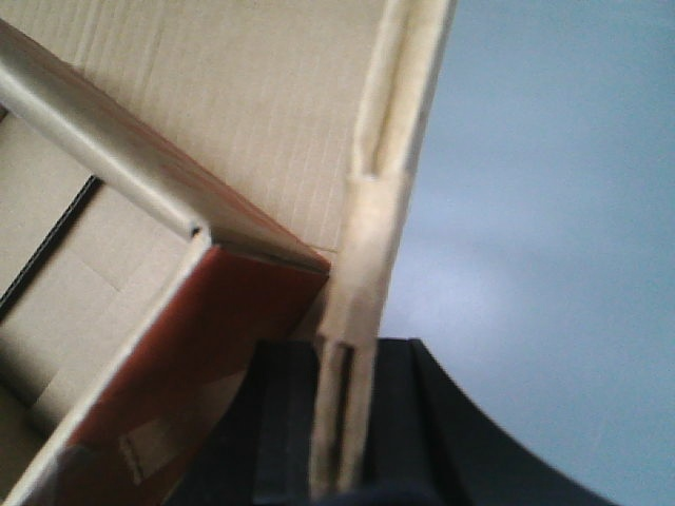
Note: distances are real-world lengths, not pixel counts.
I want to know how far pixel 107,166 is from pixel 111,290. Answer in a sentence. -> A straight line from pixel 107,166 to pixel 111,290 would be 5.9 inches long.
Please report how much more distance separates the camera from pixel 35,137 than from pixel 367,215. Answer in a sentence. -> Along the optical axis, pixel 35,137 lies beyond pixel 367,215 by 8.2 inches.
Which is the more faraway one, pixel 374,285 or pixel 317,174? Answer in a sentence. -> Seen from the camera, of pixel 374,285 and pixel 317,174 the further one is pixel 317,174.
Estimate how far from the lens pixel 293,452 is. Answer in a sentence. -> From where the picture was taken, pixel 293,452 is about 3.0 inches away.
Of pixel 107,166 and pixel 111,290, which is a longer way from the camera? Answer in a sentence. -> Of the pair pixel 107,166 and pixel 111,290, the one farther out is pixel 111,290.
